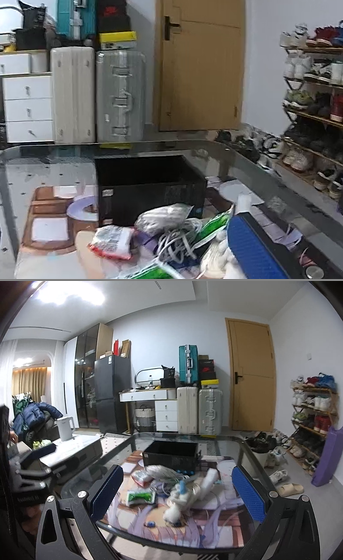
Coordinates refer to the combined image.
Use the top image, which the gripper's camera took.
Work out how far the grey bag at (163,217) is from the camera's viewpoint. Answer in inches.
12 in

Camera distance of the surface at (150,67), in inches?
91 in

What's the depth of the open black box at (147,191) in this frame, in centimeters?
40 cm

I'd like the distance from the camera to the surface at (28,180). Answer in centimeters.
52 cm

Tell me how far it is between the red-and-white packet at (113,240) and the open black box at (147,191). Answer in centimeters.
9 cm

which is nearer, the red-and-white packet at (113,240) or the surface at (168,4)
the red-and-white packet at (113,240)

